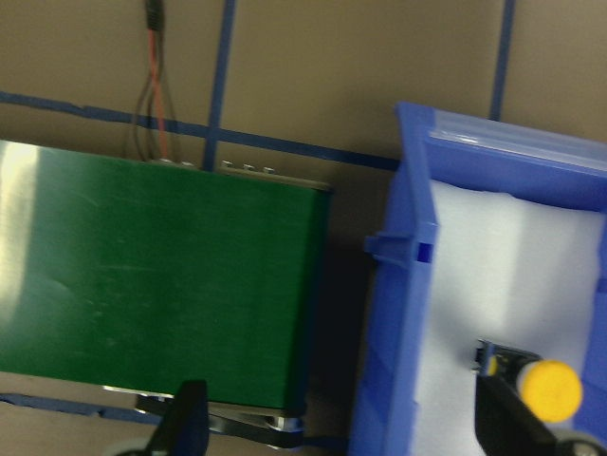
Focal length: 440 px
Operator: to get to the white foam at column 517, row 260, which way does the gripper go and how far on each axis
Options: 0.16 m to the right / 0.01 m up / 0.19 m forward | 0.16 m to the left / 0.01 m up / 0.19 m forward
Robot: 0.16 m to the right / 0.01 m up / 0.19 m forward
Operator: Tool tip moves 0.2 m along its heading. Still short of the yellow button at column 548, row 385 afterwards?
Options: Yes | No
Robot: No
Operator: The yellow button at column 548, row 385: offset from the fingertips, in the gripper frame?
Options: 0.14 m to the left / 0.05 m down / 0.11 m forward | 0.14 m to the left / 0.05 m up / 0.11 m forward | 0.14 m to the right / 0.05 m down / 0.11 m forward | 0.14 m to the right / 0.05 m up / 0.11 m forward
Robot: 0.14 m to the right / 0.05 m down / 0.11 m forward
